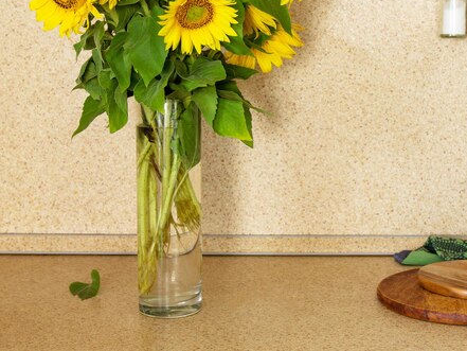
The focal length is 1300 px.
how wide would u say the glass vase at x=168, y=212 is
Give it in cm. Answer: ~8.4 cm
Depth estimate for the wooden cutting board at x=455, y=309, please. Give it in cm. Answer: ~174.7 cm
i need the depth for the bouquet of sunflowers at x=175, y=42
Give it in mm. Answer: ~1727 mm
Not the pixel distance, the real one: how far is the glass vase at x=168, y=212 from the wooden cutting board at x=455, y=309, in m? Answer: ~0.411 m
